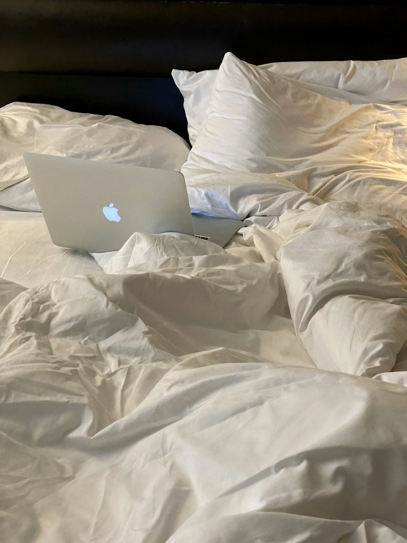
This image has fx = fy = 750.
> Please tell me the depth of the laptop @ x=114, y=203 as seen from the camera. Tell me briefly.
The laptop @ x=114, y=203 sits about 1.38 m away.
